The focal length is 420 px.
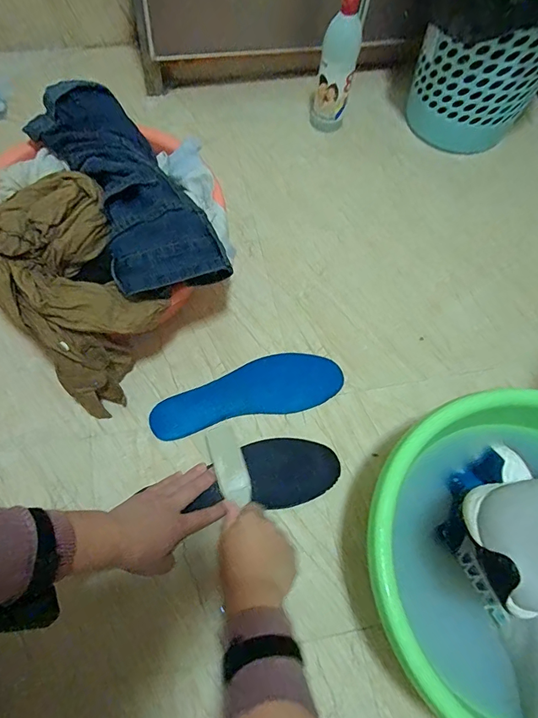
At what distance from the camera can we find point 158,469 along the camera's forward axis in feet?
1.807

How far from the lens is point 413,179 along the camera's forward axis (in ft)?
2.625

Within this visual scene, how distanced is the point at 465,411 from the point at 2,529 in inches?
18.43

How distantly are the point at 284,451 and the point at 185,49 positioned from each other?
76.3 centimetres

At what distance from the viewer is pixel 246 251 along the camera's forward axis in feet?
2.359

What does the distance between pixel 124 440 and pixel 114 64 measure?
0.849 meters

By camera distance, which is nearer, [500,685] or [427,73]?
[500,685]

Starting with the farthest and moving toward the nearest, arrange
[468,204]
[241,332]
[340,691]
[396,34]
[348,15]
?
[396,34] > [468,204] > [348,15] > [241,332] > [340,691]

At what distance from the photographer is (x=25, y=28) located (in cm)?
86.5

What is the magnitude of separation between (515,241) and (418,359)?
0.969 ft

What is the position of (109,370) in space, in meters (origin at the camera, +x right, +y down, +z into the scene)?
(-0.210, 0.017, 0.544)

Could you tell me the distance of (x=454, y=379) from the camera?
2.091ft

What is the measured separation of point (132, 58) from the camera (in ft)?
3.126

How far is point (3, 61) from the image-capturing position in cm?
88.5

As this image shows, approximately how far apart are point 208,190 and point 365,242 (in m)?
0.279

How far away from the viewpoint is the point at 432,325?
2.242ft

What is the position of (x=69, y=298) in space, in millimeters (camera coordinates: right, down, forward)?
(-229, -68, 481)

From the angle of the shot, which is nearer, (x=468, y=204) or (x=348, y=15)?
(x=348, y=15)

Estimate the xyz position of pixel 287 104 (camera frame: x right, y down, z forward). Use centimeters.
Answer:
(3.3, -48.9, 87.5)

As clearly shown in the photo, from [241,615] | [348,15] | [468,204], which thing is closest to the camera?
[241,615]

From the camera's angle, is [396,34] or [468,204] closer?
[468,204]

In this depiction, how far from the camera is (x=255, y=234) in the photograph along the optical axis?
0.739 metres

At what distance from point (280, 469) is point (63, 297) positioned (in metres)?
0.341
